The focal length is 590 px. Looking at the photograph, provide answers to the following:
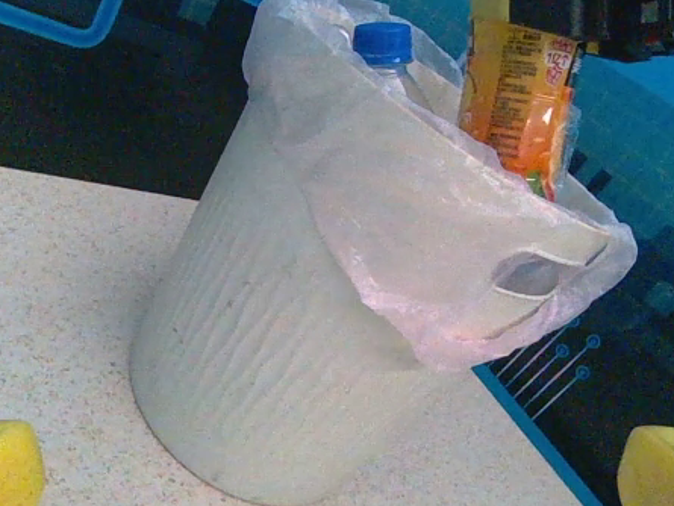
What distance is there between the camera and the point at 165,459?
16.52 inches

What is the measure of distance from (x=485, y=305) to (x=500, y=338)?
35 mm

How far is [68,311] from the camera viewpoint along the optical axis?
47.5 centimetres

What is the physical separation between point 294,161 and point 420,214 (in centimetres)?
7.8

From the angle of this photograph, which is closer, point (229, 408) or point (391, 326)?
point (391, 326)

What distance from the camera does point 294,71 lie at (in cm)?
32.1

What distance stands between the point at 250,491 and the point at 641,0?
0.386m

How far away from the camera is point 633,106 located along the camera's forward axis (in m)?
0.751

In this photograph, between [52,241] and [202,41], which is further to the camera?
[202,41]

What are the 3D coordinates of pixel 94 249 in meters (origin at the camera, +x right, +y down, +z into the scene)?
(-0.230, -0.004, 0.552)

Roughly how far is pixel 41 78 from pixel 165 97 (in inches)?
4.93

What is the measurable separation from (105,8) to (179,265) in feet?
0.893

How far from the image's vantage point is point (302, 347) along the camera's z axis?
353 millimetres

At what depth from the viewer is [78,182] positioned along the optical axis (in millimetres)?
622

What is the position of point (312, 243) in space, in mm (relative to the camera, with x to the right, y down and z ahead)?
(-14, -6, 330)

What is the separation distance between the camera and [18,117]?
1.794 feet

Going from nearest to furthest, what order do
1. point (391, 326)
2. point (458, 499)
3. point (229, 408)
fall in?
point (391, 326) < point (229, 408) < point (458, 499)

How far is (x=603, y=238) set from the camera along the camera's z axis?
0.336 metres

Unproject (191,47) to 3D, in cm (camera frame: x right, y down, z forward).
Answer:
(-15.0, -21.1, 59.5)

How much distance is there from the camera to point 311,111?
31.5 centimetres

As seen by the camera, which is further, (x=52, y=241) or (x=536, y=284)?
(x=52, y=241)

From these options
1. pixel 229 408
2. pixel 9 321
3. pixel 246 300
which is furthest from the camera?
pixel 9 321

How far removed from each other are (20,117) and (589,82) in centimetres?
69.4
